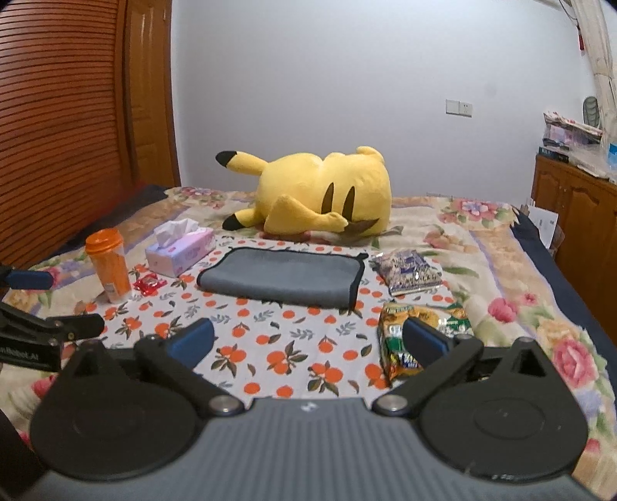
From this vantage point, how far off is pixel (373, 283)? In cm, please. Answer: 54.8 centimetres.
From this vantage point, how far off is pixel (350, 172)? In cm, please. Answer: 72.6 centimetres.
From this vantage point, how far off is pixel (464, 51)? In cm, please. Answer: 122.6 centimetres.
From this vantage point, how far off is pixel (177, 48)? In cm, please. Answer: 157.9 centimetres.
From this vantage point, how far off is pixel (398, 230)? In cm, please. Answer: 81.6 centimetres.
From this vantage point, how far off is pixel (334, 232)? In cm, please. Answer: 79.8 centimetres.
